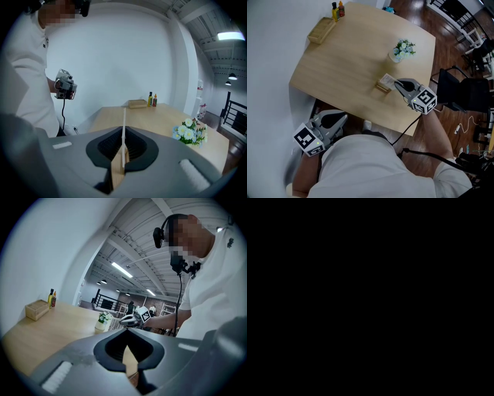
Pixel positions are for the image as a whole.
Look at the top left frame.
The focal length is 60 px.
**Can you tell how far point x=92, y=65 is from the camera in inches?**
approximately 25.2 inches

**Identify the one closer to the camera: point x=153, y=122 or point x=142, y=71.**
point x=153, y=122

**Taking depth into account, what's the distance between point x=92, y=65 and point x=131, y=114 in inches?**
approximately 30.1 inches

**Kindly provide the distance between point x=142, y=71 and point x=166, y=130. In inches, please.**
approximately 29.0 inches

